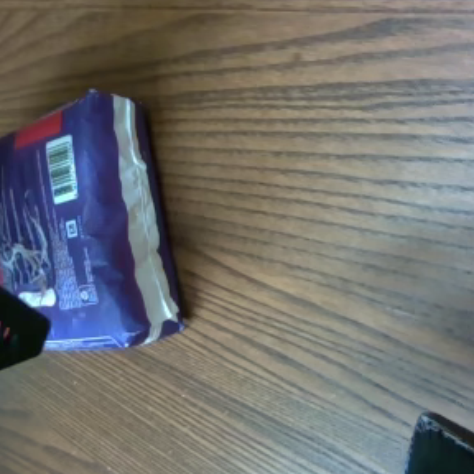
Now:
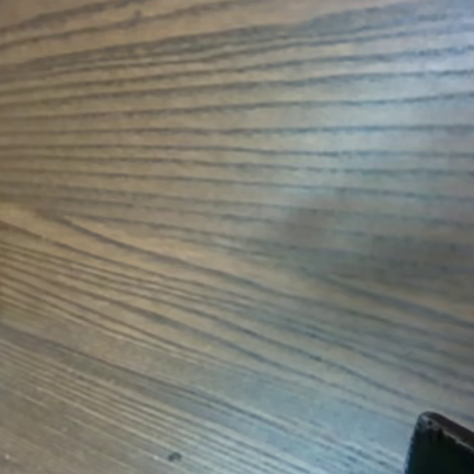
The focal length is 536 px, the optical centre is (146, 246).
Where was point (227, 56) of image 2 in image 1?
[389, 106]
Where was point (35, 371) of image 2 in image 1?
[147, 390]
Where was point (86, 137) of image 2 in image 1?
[228, 171]
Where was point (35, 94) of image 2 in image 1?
[181, 125]
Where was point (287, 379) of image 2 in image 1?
hidden
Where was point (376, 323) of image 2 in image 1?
out of view
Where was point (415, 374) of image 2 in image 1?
out of view
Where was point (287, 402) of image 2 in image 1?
hidden
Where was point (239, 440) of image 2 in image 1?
out of view
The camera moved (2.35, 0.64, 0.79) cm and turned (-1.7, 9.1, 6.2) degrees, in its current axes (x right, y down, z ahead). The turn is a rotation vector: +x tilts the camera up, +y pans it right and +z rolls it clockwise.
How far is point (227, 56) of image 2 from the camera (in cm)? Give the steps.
Same point in image 1: (389, 106)
Lens distortion: small
Without the rotation = (389, 106) rotated by (1.7, -9.1, -6.2) degrees = (278, 77)
Shift in x = 278 - 227 = 51 px
Pixels from centre = 278 - 146 = 132 px
Depth = (focal length * move right - pixels from centre * move ahead) / shift = (536 * 2.35 - 132 * 0.79) / 51 = (1259.6 - 104.28) / 51 = 1155.32 / 51 = 22.7 cm
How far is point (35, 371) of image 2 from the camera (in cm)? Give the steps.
Same point in image 1: (147, 390)
Lens distortion: small
Without the rotation = (147, 390) rotated by (1.7, -9.1, -6.2) degrees = (77, 378)
Shift in x = 77 - 35 = 42 px
Pixels from centre = 77 - 146 = -69 px
Depth = (focal length * move right - pixels from centre * move ahead) / shift = (536 * 2.35 - (-69) * 0.79) / 42 = (1259.6 - (-54.51)) / 42 = 1314.11 / 42 = 31.3 cm
